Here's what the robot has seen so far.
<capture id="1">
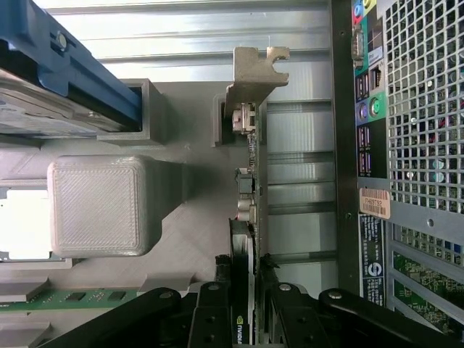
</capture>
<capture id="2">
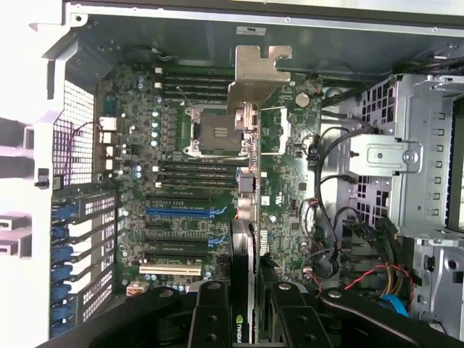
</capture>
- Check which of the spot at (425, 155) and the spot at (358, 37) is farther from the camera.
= spot at (425, 155)
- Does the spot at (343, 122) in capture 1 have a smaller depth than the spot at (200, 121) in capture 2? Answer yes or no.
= yes
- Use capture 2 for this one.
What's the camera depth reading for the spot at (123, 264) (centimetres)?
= 41.0
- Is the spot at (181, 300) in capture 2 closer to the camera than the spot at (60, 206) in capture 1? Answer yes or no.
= no
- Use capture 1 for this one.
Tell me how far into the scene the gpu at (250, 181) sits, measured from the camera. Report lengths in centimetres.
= 13.7
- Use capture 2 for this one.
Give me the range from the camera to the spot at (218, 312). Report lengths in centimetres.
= 8.7
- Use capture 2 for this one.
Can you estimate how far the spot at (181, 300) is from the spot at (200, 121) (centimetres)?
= 32.7
